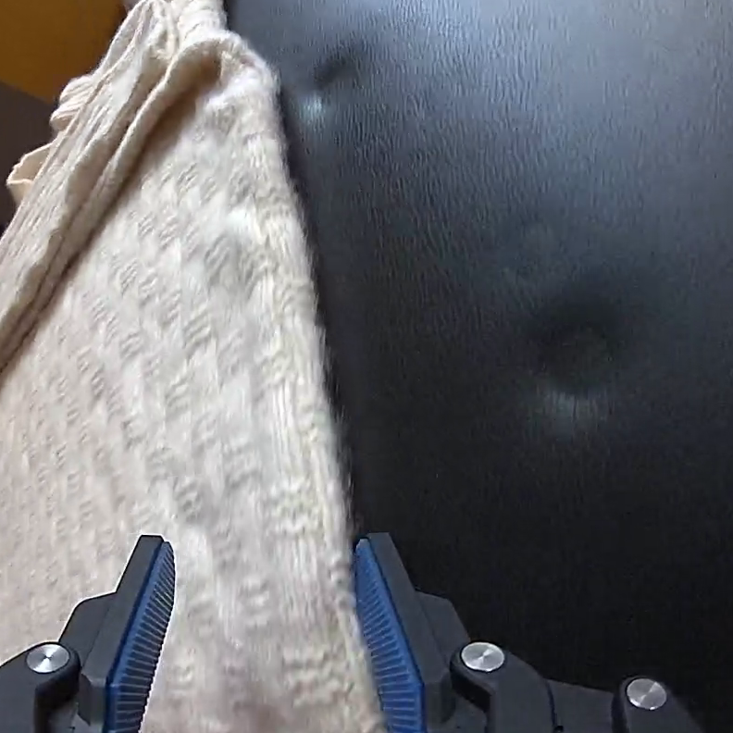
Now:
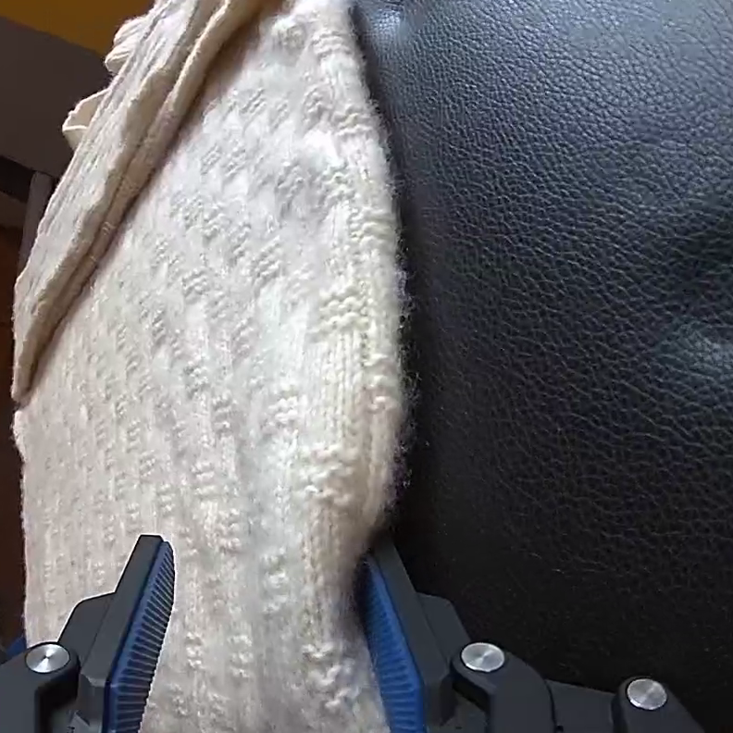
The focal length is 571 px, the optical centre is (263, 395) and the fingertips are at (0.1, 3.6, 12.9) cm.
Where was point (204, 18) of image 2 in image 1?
[146, 90]
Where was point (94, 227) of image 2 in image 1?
[36, 283]
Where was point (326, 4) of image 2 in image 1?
[255, 87]
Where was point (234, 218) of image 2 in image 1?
[167, 285]
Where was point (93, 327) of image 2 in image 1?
[34, 379]
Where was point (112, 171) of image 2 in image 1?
[54, 232]
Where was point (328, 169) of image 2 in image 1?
[252, 246]
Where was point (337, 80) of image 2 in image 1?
[261, 163]
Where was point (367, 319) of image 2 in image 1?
[295, 375]
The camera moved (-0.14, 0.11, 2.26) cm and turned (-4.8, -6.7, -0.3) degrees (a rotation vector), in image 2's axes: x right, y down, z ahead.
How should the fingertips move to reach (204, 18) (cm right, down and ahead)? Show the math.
In image 1: (146, 90)
Lens distortion: too large to triangulate
Depth by eye ~ 22.9 cm
Right of the camera ~ -2.8 cm
Down from the camera ~ -18.1 cm
From the fingertips = (right, down, depth) - fingertips = (-2.8, -18.1, 22.9) - (0.1, 3.6, 12.9) = (-2.9, -21.7, 10.0) cm
Would the fingertips close on that exact spot? no
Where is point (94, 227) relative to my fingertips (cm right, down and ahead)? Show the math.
In image 1: (36, 283)
Lens distortion: too large to triangulate
Depth by eye ~ 33.3 cm
Right of the camera ~ -10.5 cm
Down from the camera ~ -10.5 cm
From the fingertips = (right, down, depth) - fingertips = (-10.5, -10.5, 33.3) - (0.1, 3.6, 12.9) = (-10.6, -14.1, 20.4) cm
Would the fingertips close on that exact spot? no
